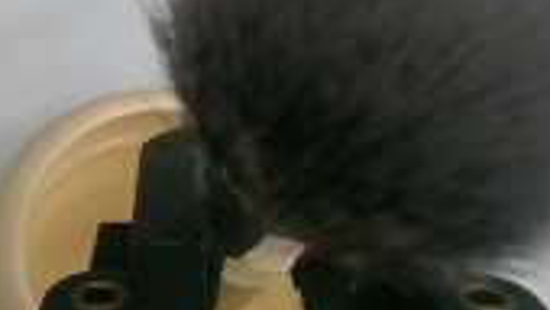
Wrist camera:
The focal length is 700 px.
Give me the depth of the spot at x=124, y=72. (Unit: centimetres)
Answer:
30.8cm.
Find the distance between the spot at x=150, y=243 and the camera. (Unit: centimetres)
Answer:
8.2cm.
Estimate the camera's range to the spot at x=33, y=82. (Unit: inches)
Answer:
11.6in.
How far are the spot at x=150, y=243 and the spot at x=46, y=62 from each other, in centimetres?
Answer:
23.9cm.
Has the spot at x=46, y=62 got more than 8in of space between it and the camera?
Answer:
Yes.
